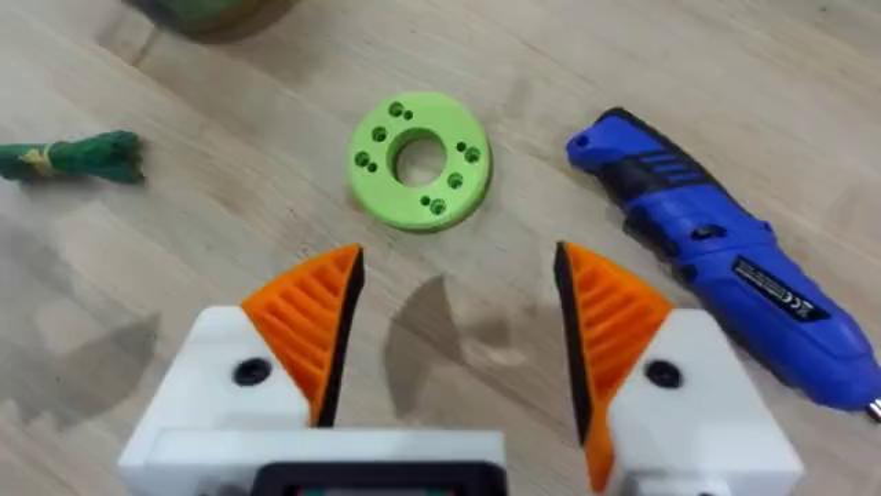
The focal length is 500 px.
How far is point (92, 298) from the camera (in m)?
0.34
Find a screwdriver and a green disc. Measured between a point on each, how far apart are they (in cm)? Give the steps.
Screwdriver: pixel (723, 269), depth ~ 26.4 cm
Green disc: pixel (419, 157), depth ~ 33.1 cm
Gap in the image plane ~ 17.7 cm
Depth gap = 33.1 - 26.4 = 6.7 cm
Straight-line distance = sqrt(gap in the image plane**2 + depth gap**2) = sqrt(17.7**2 + 6.7**2) = 18.9 cm
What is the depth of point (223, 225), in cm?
33.9
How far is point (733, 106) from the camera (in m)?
0.32
